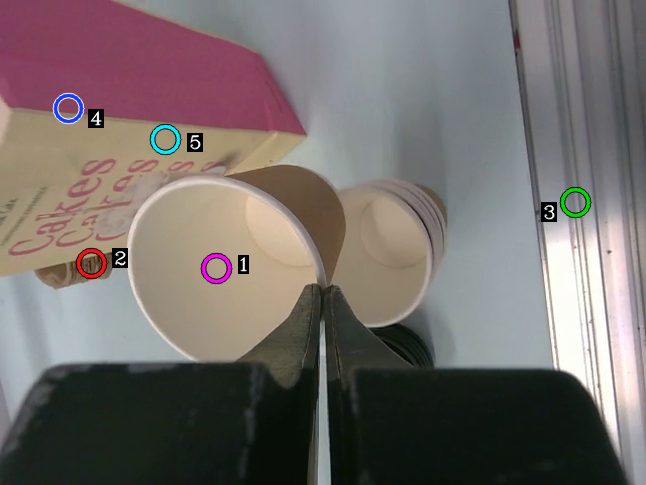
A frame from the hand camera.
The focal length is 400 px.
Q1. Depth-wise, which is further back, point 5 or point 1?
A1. Point 5

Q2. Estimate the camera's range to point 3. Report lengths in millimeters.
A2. 318 mm

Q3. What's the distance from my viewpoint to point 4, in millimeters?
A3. 204 mm

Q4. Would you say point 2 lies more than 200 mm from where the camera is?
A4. Yes

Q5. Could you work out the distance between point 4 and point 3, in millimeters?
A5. 358 mm

